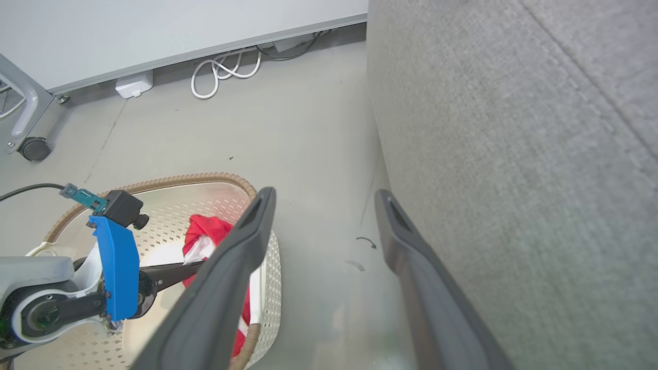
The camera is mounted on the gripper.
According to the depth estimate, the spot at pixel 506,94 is 0.11 metres from the camera.
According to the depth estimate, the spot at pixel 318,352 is 0.33 metres from the camera.
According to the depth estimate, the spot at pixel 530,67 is 0.10 metres from the camera.
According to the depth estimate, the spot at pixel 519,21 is 0.11 metres from the camera.
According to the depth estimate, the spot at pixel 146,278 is 0.25 metres from the camera.
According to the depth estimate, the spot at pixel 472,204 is 0.12 metres from the camera.
